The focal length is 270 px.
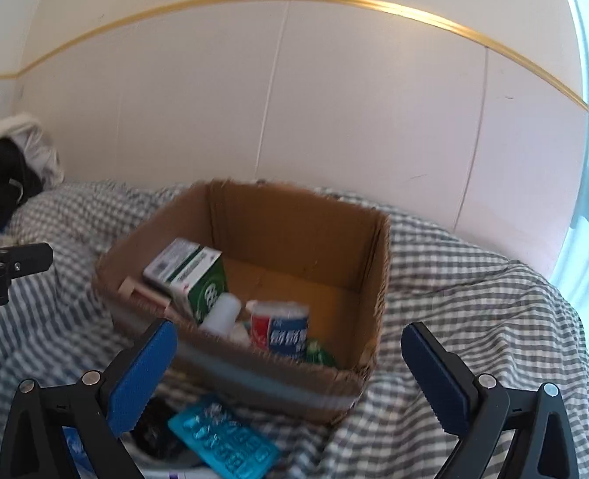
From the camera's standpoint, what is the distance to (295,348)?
25.0 centimetres

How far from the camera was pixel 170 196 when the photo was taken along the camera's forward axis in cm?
44.0

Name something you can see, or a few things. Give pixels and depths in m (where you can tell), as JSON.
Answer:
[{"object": "cardboard box", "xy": [372, 256]}, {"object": "medicine box", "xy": [192, 276], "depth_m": 0.294}]

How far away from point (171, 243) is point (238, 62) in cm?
35.7

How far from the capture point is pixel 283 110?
0.443 m

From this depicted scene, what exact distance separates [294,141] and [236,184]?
159 millimetres

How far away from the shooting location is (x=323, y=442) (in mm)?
215

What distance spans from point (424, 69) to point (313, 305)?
438 mm

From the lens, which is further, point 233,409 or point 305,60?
point 305,60

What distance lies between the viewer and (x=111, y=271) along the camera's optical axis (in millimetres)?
240

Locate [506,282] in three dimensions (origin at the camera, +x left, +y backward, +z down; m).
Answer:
(-0.331, -0.322, 0.066)

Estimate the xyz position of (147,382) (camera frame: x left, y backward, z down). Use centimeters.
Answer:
(5.0, -7.2, 4.8)

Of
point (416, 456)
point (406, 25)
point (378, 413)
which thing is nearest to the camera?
point (416, 456)

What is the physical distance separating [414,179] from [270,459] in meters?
0.462

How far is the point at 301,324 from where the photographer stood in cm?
25.9

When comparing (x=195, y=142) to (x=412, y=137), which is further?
(x=195, y=142)

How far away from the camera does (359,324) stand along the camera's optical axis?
12.04 inches

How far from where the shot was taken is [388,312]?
35.3cm
